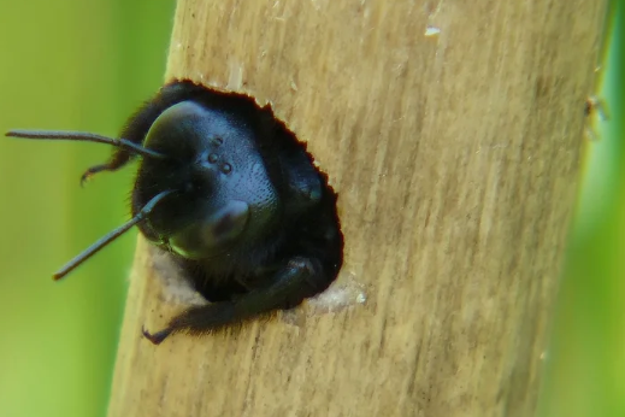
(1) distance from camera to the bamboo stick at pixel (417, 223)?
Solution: 4.7 centimeters.
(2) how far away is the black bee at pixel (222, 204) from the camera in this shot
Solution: 5.1 centimeters.
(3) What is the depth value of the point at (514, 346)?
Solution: 5.0 centimeters.
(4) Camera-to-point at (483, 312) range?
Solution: 4.8 centimeters.
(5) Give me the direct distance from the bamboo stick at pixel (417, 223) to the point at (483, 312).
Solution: 0.5 centimeters.
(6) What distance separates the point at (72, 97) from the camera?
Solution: 7.2 centimeters.
